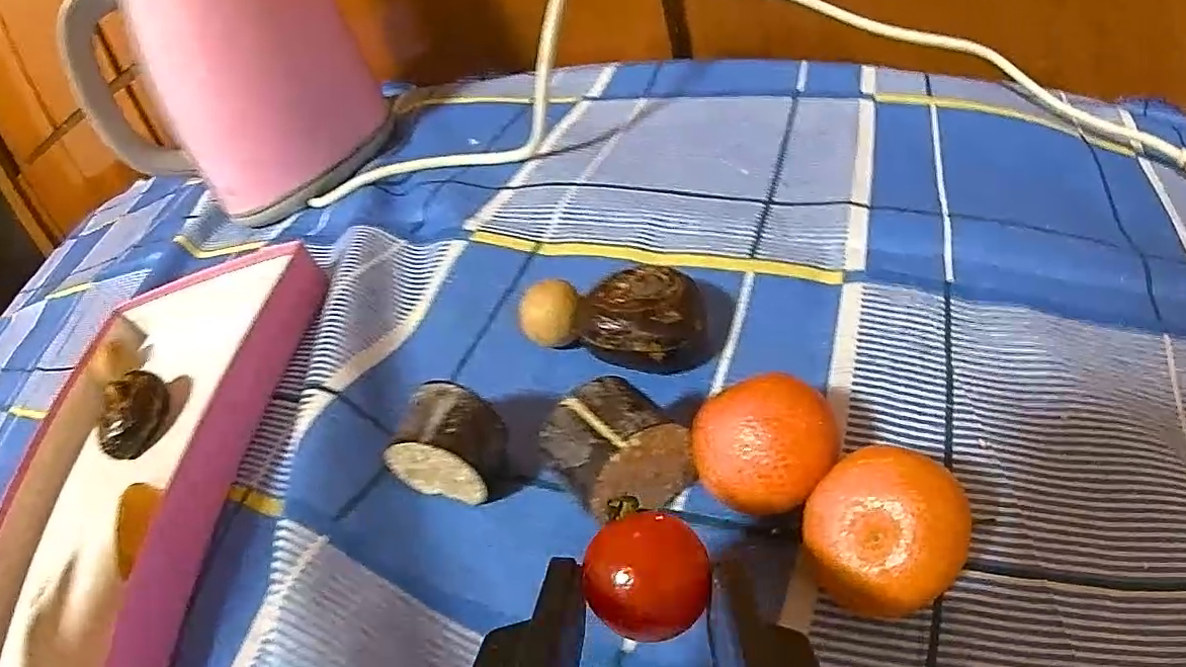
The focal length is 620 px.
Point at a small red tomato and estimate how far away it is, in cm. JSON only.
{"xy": [644, 560], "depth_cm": 11.3}
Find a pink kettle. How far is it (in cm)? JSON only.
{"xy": [266, 93], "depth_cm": 29.8}
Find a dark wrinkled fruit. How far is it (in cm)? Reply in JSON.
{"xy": [132, 422], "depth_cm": 22.7}
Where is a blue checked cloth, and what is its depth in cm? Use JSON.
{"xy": [1003, 300], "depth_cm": 20.5}
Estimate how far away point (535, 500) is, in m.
0.187
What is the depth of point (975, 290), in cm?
21.1
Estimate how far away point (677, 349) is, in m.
0.202
